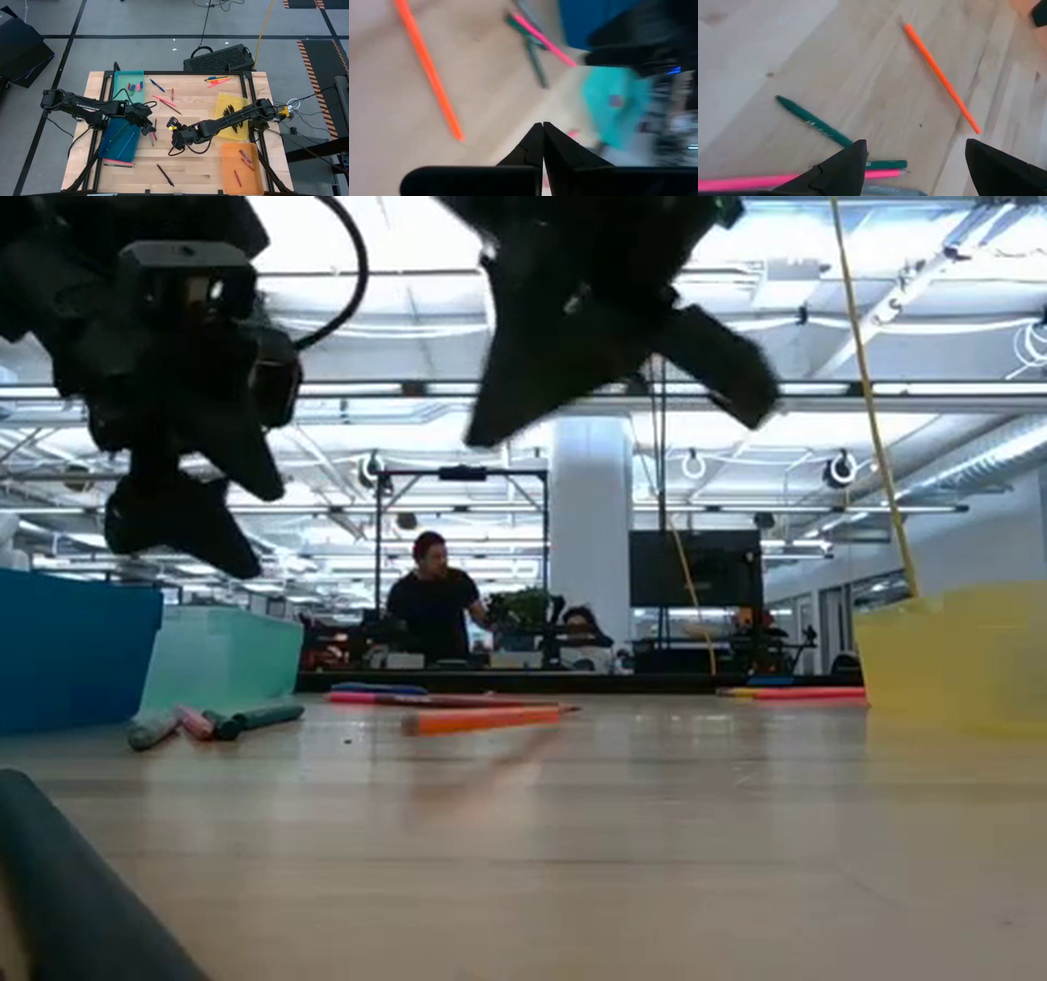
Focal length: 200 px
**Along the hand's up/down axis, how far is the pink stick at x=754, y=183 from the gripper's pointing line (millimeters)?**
Down 38mm

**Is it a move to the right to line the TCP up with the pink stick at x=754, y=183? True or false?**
False

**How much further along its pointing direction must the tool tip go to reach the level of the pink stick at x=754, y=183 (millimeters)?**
18mm

